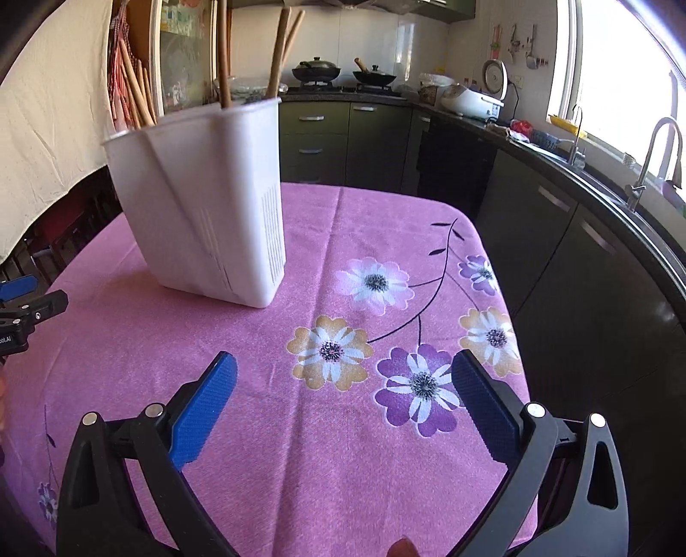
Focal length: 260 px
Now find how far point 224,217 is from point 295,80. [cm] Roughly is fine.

205 cm

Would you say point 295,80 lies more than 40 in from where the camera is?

Yep

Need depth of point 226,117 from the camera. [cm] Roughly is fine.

10 cm

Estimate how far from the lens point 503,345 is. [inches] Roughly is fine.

8 in

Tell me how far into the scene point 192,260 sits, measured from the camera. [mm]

187 mm

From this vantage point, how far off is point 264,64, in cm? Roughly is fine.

142 cm

